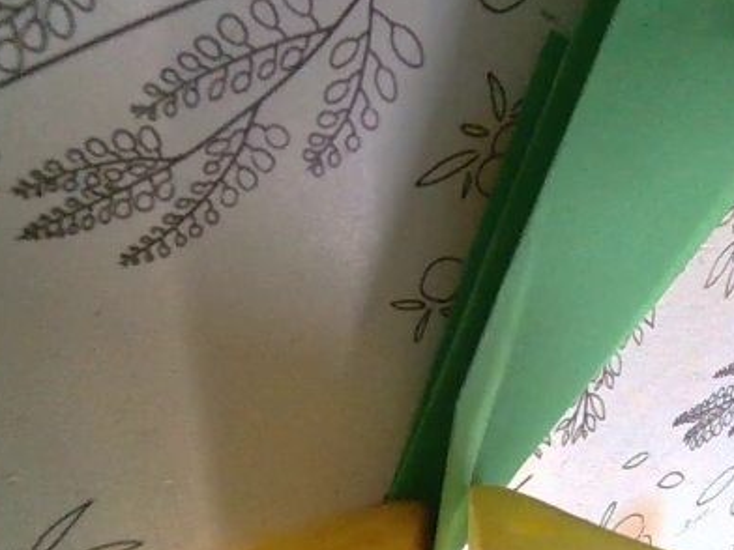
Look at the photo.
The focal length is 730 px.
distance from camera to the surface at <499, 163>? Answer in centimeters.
7.9 centimetres.

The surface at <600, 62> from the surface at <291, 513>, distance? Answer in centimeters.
6.0 centimetres.

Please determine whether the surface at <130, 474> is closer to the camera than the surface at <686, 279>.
Yes.

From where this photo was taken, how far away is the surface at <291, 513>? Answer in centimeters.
8.3 centimetres.

